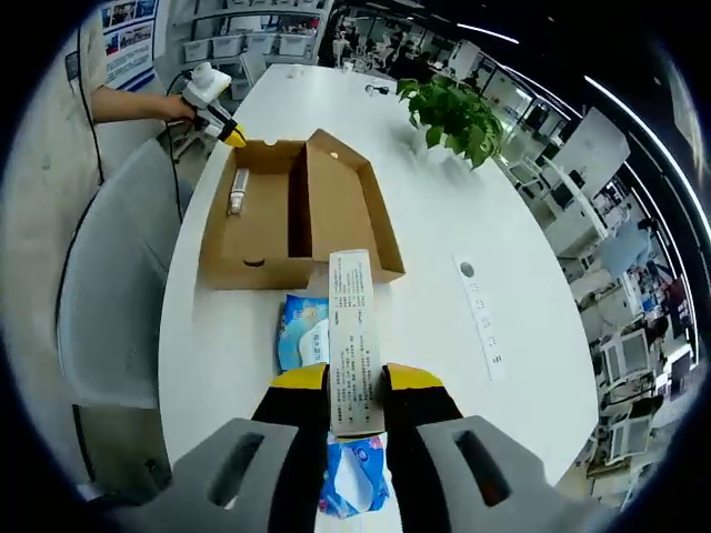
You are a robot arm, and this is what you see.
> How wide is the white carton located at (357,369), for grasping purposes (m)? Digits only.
0.025
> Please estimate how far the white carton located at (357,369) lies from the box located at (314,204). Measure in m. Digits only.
0.288
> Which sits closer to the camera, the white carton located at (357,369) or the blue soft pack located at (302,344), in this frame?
white carton
